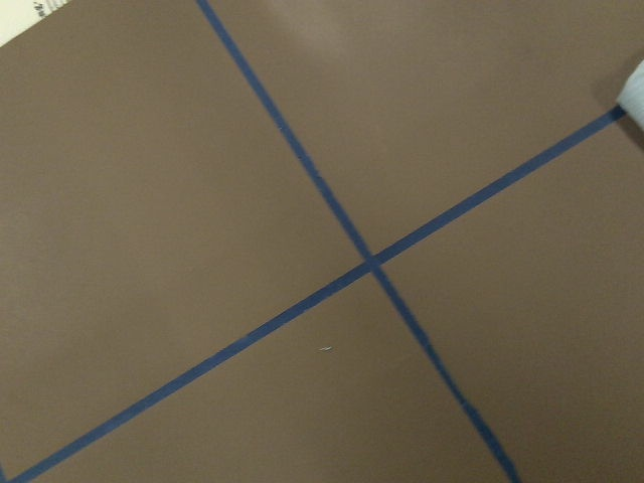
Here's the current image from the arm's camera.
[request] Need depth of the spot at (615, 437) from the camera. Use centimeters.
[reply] About 36.1 centimeters from the camera.
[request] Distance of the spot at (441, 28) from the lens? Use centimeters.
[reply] Its depth is about 43.0 centimeters.
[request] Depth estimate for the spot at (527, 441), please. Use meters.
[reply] 0.370 meters, roughly.
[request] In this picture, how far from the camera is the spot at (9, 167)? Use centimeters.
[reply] 47.3 centimeters or so.
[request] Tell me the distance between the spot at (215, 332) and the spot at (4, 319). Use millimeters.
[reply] About 214 millimeters apart.
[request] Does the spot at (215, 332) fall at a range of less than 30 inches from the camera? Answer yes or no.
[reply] Yes
